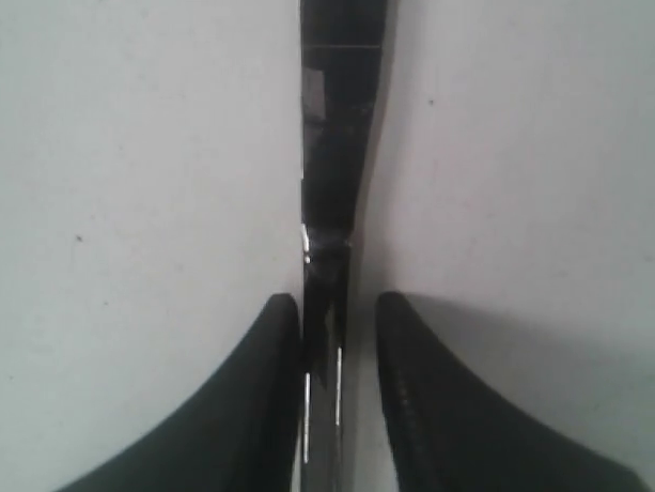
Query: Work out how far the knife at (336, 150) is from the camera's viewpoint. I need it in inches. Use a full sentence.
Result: In camera coordinates, the knife at (336, 150) has a depth of 4.3 in.
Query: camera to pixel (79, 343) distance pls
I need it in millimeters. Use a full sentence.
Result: The estimated depth of pixel (79, 343) from the camera is 130 mm.
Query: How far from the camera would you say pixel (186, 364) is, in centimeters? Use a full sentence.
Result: The range from the camera to pixel (186, 364) is 12.9 cm.
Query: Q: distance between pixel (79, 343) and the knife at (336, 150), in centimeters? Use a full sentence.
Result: Going straight from pixel (79, 343) to the knife at (336, 150) covers 7.9 cm.
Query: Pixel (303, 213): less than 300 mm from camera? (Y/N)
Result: Y
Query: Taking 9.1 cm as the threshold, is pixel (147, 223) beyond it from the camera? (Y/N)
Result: Y
